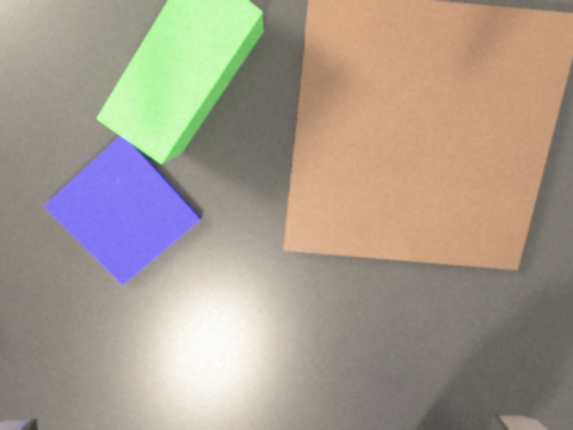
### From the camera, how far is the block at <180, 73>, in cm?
12.9 cm

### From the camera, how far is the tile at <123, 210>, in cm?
16.8 cm

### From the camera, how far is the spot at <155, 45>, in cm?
12.7 cm

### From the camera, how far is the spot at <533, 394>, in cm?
20.4 cm

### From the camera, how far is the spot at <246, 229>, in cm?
17.7 cm

